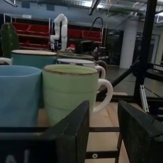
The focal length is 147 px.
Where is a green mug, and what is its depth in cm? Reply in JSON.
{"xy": [69, 92], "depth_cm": 20.1}
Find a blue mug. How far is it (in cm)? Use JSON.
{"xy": [7, 95], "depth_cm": 18.8}
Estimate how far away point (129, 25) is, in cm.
514.9
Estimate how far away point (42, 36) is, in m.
3.780
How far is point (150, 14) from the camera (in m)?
0.781
